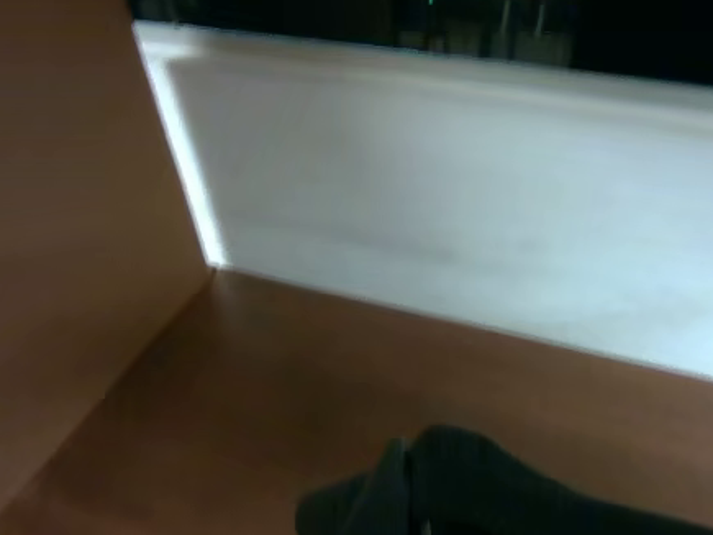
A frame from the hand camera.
Does point (292, 356) lie beyond 47 cm of the camera?
[A] Yes
[B] No

A

Does point (345, 82) lie beyond 130 cm of the camera?
[A] Yes
[B] No

B

Does point (410, 17) lie beyond 81 cm of the camera?
[A] No
[B] Yes

A

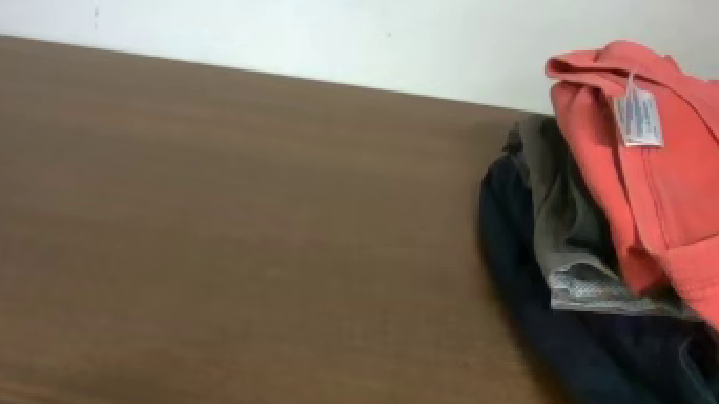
Does point (40, 291) lie beyond 22 cm of the camera?
[A] No
[B] Yes

B

Does point (375, 49) lie beyond 100 cm of the camera?
[A] No
[B] Yes

A

Does point (600, 278) lie beyond 67 cm of the camera?
[A] Yes
[B] No

B

